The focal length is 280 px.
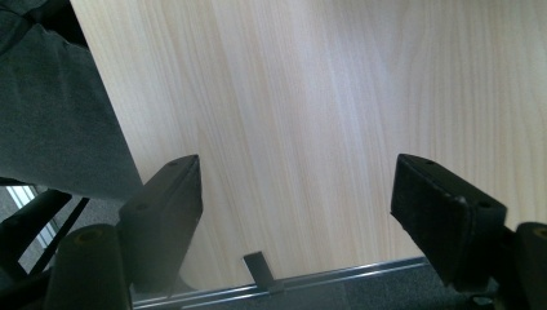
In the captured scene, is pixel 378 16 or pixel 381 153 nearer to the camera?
pixel 378 16

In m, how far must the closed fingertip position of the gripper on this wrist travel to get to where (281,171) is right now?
0.150

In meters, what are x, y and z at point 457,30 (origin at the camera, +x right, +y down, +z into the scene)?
(0.145, -0.098, 0.219)

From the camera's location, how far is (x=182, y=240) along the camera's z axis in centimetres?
8.3

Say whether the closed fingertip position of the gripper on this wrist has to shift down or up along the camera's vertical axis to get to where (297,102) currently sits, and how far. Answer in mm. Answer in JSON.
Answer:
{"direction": "up", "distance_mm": 51}

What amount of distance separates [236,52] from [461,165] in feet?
0.739

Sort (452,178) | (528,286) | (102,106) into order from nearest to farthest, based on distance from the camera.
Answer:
(528,286)
(452,178)
(102,106)

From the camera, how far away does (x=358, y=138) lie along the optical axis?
0.820 ft

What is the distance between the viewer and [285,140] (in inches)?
9.94

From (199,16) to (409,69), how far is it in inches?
6.90

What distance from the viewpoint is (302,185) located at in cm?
26.6

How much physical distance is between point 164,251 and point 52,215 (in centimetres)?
53.6

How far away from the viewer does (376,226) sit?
279 mm

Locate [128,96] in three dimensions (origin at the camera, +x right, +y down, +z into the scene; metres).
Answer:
(-0.126, -0.051, 0.243)

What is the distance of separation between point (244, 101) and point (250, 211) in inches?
4.23

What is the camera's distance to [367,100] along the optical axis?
23.9 cm

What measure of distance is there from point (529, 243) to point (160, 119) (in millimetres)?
250

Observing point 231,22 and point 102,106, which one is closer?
point 231,22

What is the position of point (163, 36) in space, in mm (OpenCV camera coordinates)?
(-89, -96, 226)

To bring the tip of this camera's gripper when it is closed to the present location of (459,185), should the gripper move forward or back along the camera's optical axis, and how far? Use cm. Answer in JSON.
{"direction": "back", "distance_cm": 3.7}

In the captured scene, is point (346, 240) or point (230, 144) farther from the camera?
point (346, 240)

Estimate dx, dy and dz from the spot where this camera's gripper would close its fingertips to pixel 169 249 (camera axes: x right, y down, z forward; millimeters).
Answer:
(-36, 18, -39)

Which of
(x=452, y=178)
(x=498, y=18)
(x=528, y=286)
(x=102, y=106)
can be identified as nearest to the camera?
(x=528, y=286)

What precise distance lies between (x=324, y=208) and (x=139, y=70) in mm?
208

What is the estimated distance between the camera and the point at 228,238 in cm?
28.8

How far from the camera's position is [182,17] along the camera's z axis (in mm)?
221

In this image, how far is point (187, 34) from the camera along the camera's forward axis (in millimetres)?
225
